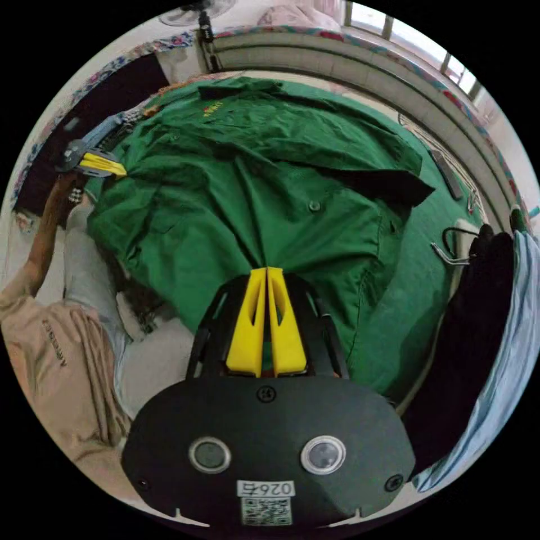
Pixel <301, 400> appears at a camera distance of 1.6 in.
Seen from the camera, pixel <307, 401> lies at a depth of 1.6 in.
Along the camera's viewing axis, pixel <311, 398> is 1.6 in out.
